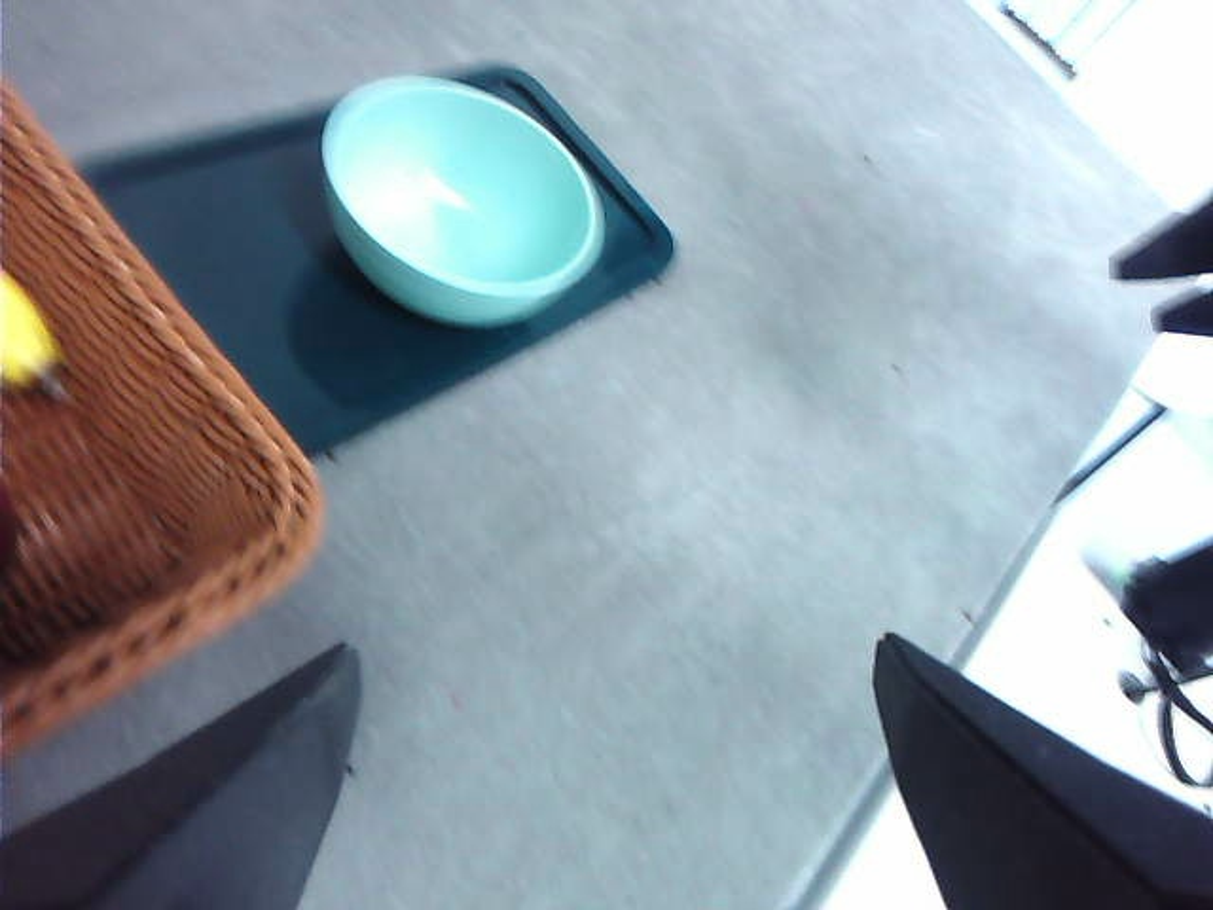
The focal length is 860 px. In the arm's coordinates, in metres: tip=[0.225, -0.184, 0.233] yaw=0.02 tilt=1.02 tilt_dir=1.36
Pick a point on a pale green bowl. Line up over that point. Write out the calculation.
Pale green bowl: pixel (469, 217)
Where the gripper would land: (398, 899)
Offset right in the image ~ -0.015 m (measured parallel to the ground, though from here the point appears right of the landing spot)
Offset up in the image ~ 0.304 m
Image right, in the arm's axes = (cos(yaw), sin(yaw)) = (cos(0.02), sin(0.02)) = (1.000, 0.020)
Image up, in the arm's axes = (-sin(yaw), cos(yaw)) = (-0.020, 1.000)
Move = offset right * image right + offset up * image up = -0.015 * (1.000, 0.020) + 0.304 * (-0.020, 1.000) = (-0.021, 0.304) m
New position = tip + move = (0.225, -0.184) + (-0.021, 0.304) = (0.204, 0.120) m
Distance to move = sqrt((-0.021)**2 + 0.304**2) = 0.305 m
Lined up before the move (within 0.02 m)? 0.305 >= 0.02, so no
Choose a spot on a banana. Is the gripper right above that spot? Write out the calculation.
Banana: pixel (31, 359)
Where the gripper would land: (398, 899)
Offset right in the image ~ -0.145 m
Offset up in the image ~ 0.137 m
Image right, in the arm's axes = (cos(yaw), sin(yaw)) = (cos(0.02), sin(0.02)) = (1.000, 0.020)
Image up, in the arm's axes = (-sin(yaw), cos(yaw)) = (-0.020, 1.000)
Move = offset right * image right + offset up * image up = -0.145 * (1.000, 0.020) + 0.137 * (-0.020, 1.000) = (-0.148, 0.134) m
New position = tip + move = (0.225, -0.184) + (-0.148, 0.134) = (0.077, -0.050) m
Distance to move = sqrt((-0.148)**2 + 0.134**2) = 0.200 m
Lined up (within 0.02 m)? 0.200 >= 0.02, so no
